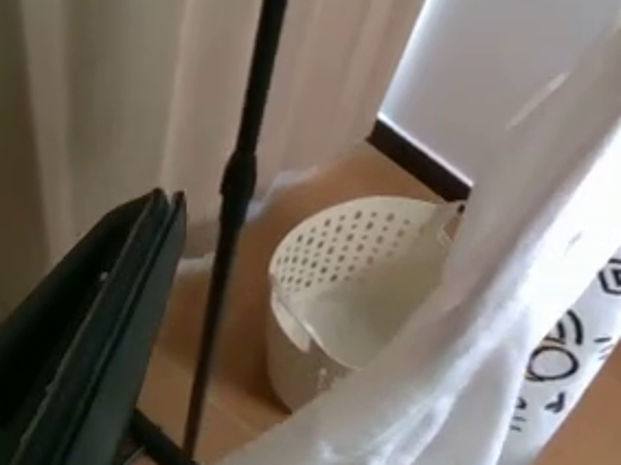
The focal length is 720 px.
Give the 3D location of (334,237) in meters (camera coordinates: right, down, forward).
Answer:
(0.053, 0.012, 1.397)

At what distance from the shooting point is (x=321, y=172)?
1786 mm

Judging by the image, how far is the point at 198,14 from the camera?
0.937 metres

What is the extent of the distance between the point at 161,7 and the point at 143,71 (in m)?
0.091

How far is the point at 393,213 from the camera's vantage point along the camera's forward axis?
1.388 meters

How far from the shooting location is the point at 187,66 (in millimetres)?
993

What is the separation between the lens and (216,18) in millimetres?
966

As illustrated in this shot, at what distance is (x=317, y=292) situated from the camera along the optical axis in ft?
4.807

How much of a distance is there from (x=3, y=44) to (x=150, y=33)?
185mm

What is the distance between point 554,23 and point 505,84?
0.185m

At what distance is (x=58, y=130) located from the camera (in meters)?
0.908

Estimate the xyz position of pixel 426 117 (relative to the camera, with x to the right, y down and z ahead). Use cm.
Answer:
(29.3, -28.4, 174.2)

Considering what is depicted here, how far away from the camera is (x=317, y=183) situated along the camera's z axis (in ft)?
5.810

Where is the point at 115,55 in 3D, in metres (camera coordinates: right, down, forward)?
(-0.231, -0.213, 0.889)

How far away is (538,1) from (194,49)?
2.617 ft

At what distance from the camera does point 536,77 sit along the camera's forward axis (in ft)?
4.968
